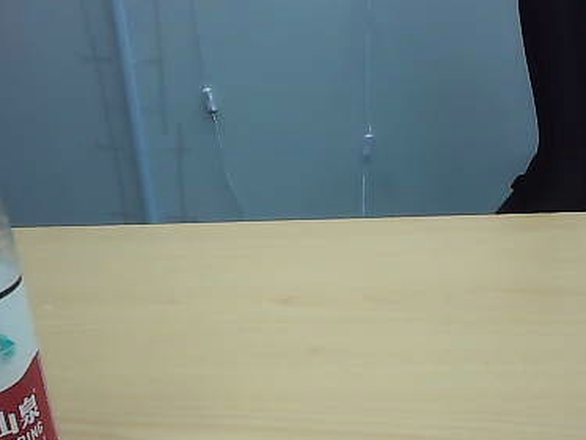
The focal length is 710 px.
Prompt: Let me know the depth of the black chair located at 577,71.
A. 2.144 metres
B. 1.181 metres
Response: B.

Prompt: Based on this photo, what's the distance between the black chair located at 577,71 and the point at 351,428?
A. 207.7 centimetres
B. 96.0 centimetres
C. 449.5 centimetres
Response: B.

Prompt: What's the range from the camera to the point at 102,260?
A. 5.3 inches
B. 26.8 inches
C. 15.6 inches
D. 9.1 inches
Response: B.

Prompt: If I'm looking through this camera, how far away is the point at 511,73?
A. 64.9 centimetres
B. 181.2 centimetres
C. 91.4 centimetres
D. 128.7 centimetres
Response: B.

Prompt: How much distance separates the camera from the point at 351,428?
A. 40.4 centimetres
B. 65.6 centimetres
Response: A.

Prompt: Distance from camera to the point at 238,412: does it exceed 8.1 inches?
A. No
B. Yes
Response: B.

